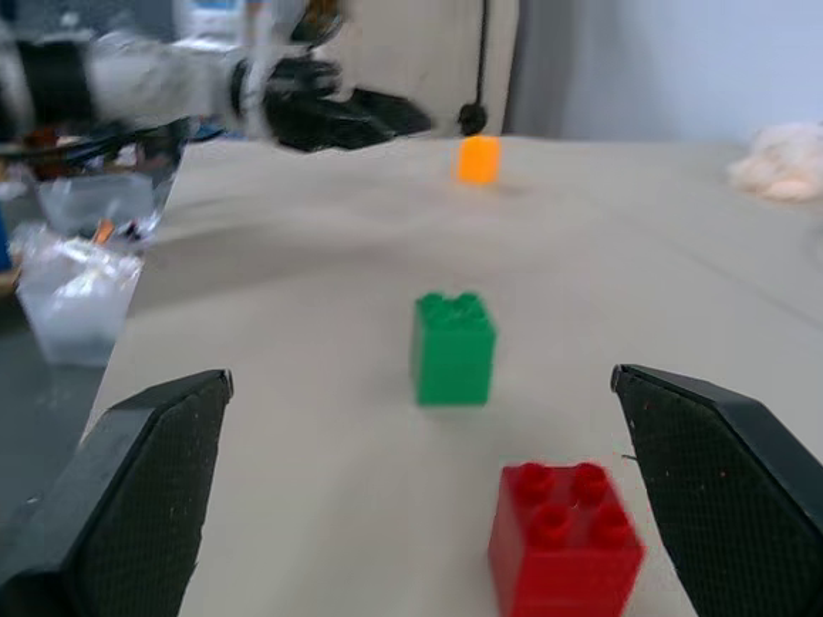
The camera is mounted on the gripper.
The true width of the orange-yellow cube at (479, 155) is 1.7 inches.
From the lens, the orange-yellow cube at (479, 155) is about 22.2 inches away.
